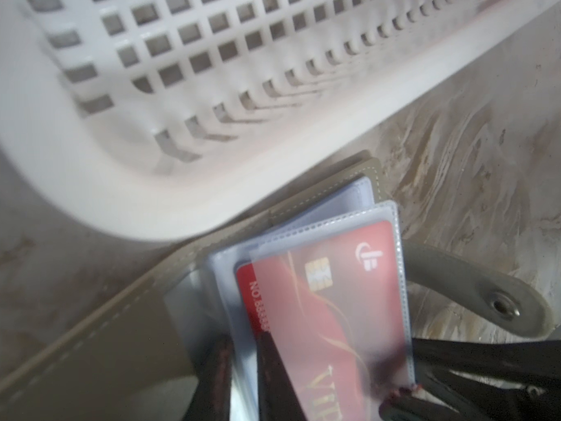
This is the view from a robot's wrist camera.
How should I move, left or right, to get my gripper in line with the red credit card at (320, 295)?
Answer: Right.
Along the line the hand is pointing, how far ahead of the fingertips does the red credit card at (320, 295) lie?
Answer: Around 6 millimetres.
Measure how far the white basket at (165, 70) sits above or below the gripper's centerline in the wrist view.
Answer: 82 millimetres up.
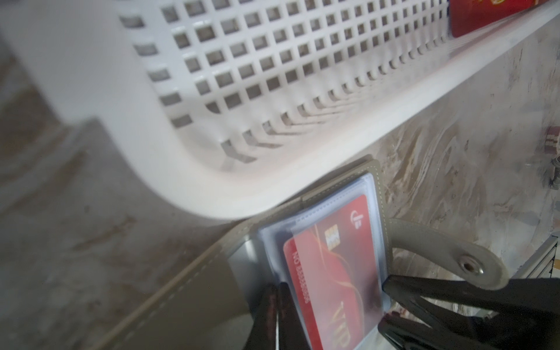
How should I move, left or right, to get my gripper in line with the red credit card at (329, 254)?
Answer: Right.
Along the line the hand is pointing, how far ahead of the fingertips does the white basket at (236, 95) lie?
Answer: Around 20 millimetres.
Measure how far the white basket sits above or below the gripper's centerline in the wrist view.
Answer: 82 millimetres up.
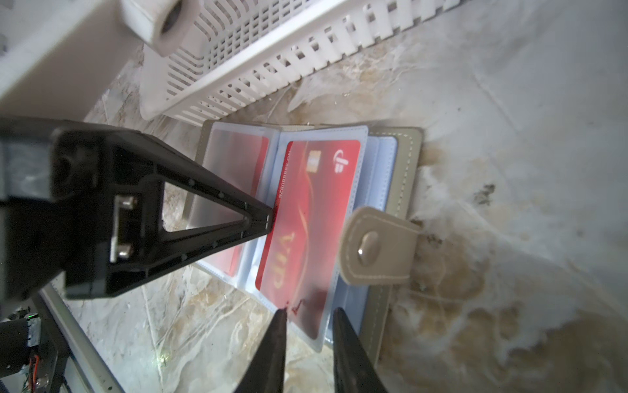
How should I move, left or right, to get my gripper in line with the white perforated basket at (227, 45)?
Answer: Left.
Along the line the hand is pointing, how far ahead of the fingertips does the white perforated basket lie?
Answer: Around 158 millimetres.
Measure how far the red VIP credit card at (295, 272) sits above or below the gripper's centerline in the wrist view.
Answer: 6 millimetres up.
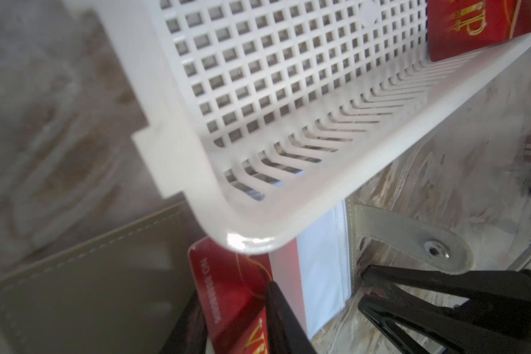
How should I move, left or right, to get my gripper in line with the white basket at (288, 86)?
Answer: Right.
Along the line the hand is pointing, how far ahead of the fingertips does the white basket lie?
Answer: Around 46 millimetres.
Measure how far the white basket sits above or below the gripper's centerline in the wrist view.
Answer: 79 millimetres up.
